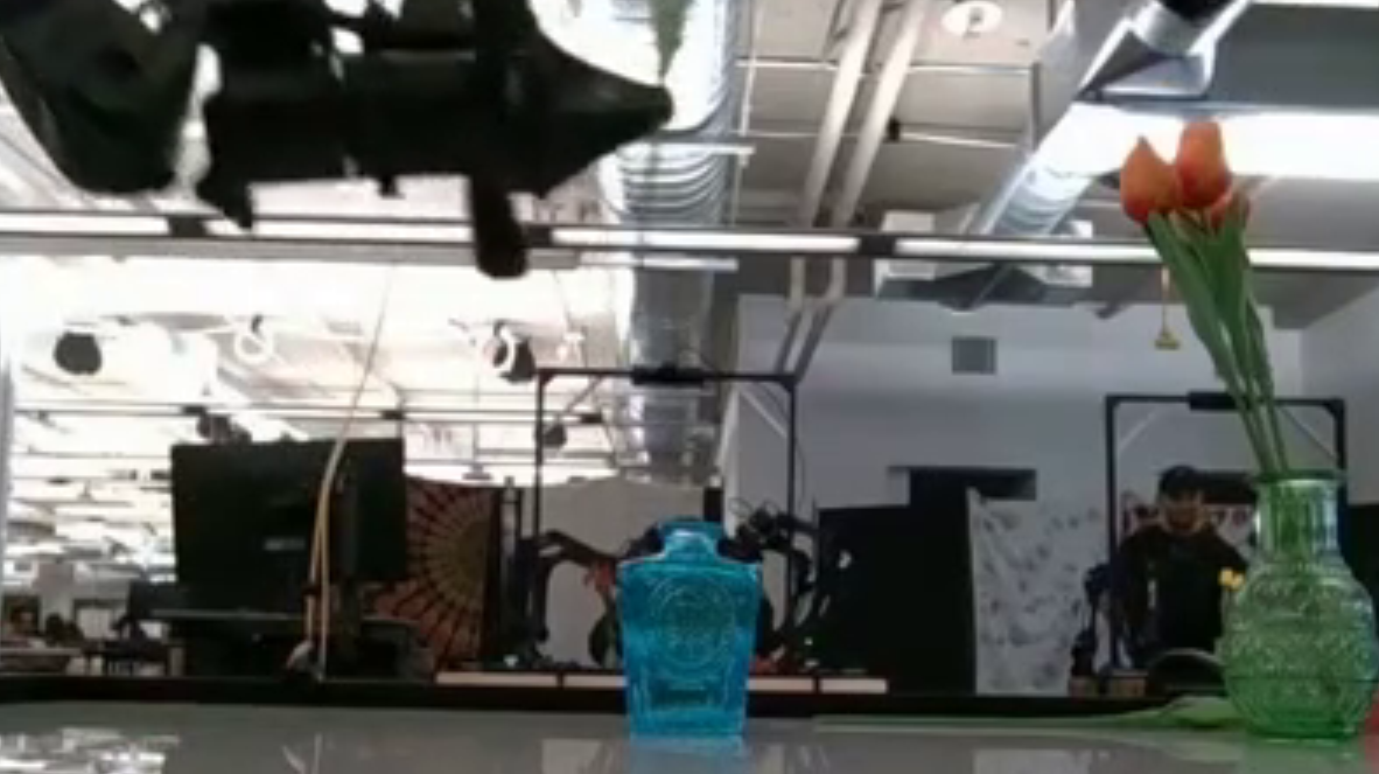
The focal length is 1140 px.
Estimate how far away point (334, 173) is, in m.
0.522
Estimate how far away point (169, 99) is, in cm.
48.0
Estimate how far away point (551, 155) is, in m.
0.550
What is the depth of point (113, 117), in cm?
46.8
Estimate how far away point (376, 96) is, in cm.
50.6
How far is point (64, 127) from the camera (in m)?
0.464
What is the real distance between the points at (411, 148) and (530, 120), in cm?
6.8
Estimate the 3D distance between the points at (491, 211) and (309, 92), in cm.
12.0
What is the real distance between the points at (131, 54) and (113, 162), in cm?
4.7
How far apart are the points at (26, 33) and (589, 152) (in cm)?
23.7
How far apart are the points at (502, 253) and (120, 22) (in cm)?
19.5
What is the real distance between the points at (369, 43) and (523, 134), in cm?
8.0
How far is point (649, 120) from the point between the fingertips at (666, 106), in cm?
1.4
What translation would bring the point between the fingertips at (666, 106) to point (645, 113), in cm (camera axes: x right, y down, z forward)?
-1.0, 0.8, -1.3
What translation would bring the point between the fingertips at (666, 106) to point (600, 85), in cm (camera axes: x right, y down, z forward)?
-3.1, -0.2, -2.0
